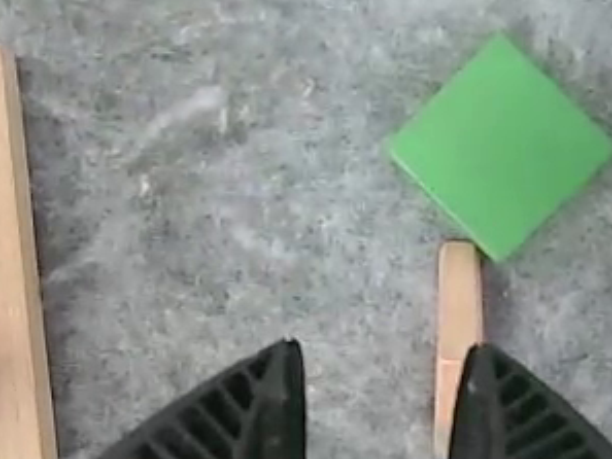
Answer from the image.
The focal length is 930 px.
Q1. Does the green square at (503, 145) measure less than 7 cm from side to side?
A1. yes

